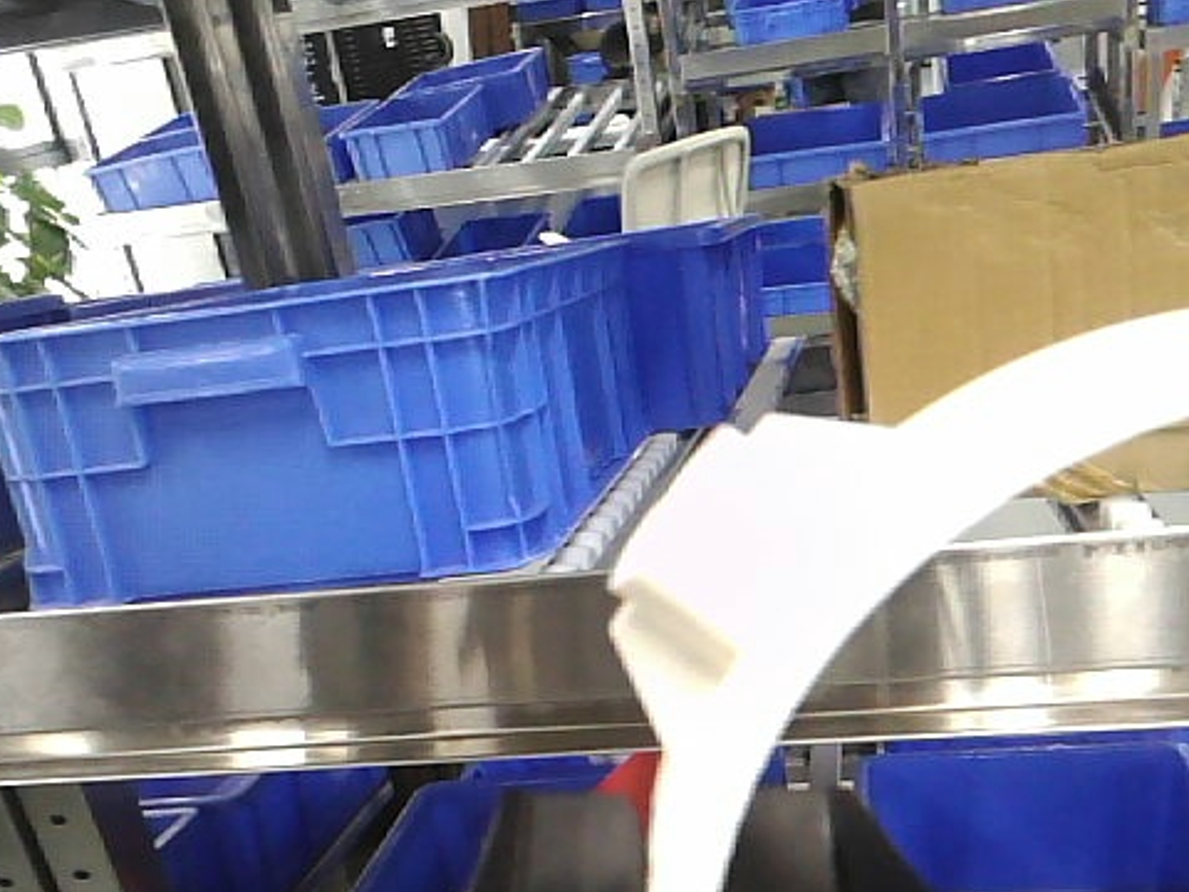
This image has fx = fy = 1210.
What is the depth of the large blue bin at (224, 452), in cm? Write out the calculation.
True size ≈ 32.4 cm
Edge pixels: (11, 485), (574, 400)
Apparent size = sqrt((574 - 11)^2 + (485 - 400)^2) = 569 px
Distance from the camera = focal length * true size / apparent size = 1210 * 32.4 / 569 = 68.9 cm
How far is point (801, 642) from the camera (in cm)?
9.1
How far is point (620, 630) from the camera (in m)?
0.109
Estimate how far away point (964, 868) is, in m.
1.316
